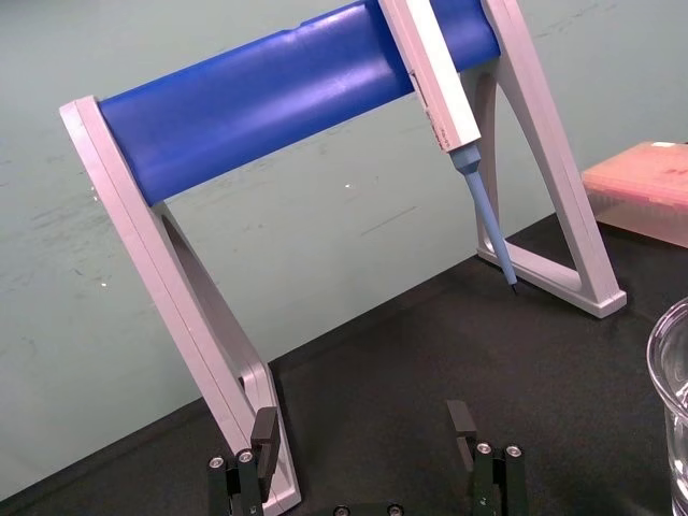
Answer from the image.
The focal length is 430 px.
straight-line distance the point at [454, 119] to the point at [329, 409] (cm) = 23.6
the point at [602, 371] range from camera (cm) = 27.2
distance from the point at [602, 371] to the point at [585, 461] (cm) = 6.8
